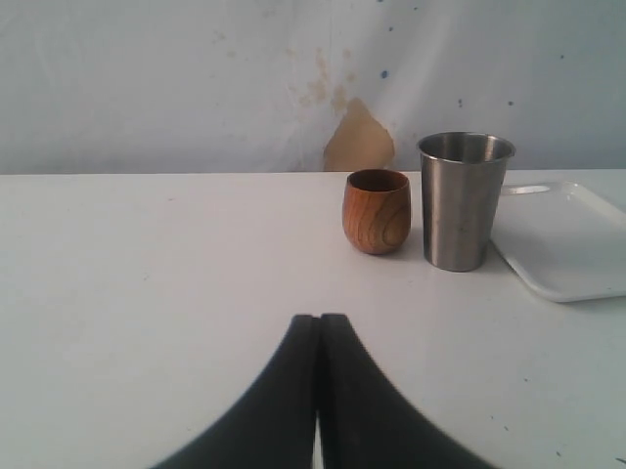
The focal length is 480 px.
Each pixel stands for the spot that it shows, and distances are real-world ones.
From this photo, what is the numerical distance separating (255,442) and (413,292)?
39.8 centimetres

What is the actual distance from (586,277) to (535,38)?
366mm

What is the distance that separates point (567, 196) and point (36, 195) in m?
0.710

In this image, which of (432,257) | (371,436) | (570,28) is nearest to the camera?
(371,436)

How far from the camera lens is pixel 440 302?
0.433 m

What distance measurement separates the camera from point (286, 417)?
0.072 meters

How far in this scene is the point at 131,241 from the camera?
552 mm

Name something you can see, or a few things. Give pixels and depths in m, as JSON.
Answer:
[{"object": "wooden cup", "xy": [377, 210], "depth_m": 0.473}, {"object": "steel tumbler", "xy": [465, 200], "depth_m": 0.432}, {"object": "white tray", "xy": [567, 244], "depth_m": 0.508}]

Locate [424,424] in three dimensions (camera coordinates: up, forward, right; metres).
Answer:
(-0.031, 0.070, 0.016)

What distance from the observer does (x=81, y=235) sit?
56.6cm

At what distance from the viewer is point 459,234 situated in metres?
0.455

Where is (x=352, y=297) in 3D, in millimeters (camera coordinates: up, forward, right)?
(-78, 444, 38)

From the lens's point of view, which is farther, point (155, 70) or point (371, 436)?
point (155, 70)

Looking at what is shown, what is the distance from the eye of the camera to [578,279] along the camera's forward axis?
0.451 m

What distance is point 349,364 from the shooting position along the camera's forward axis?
90 mm

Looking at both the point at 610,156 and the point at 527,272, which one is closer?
the point at 527,272

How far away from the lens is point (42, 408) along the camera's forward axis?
33.9 centimetres

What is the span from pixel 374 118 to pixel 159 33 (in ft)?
1.071
